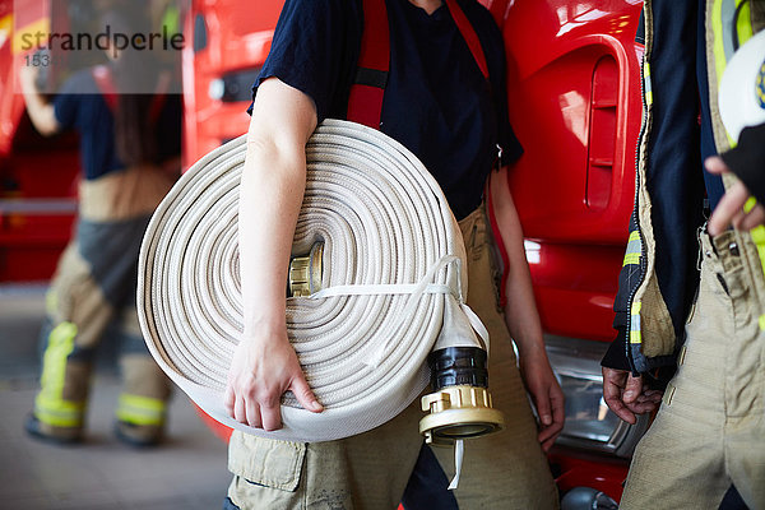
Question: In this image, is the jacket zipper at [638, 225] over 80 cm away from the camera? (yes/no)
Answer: Yes.

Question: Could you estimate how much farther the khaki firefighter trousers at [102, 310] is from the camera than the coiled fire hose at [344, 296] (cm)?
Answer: Close to 217 cm.

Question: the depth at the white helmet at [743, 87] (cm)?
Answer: Its depth is about 169 cm.

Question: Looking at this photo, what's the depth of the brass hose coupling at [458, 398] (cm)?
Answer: Maybe 176 cm.

